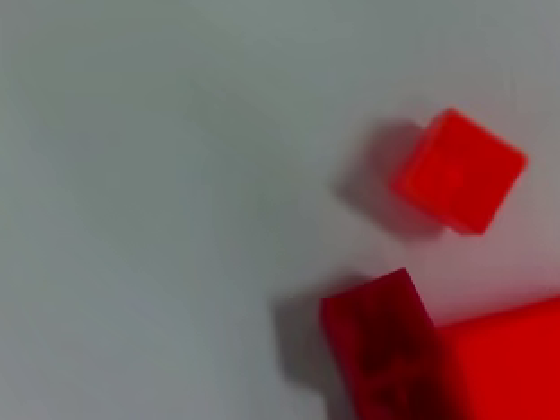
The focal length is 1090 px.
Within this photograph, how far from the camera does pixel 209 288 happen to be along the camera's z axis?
0.602 feet

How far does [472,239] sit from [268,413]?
0.149 feet

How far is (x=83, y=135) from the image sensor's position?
18.1 cm

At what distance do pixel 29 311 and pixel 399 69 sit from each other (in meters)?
0.07

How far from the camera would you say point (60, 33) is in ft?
0.60

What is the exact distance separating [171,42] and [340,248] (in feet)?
0.15

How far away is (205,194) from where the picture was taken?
7.25 inches

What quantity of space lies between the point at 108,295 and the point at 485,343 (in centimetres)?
6.1

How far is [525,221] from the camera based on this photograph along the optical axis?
0.19 metres

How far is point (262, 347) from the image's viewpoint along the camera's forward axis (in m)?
0.18

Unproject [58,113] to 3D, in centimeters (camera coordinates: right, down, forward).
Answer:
(-3.7, -1.6, 18.1)

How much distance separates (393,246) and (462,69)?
33 millimetres

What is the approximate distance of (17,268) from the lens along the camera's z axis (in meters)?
0.18

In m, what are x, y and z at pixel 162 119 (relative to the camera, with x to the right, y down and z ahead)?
(-0.020, -0.015, 0.184)

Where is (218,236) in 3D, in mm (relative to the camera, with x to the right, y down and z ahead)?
(-10, 4, 184)

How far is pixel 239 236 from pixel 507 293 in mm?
46

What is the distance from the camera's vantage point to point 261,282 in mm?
185

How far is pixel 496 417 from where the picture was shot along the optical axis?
180 millimetres
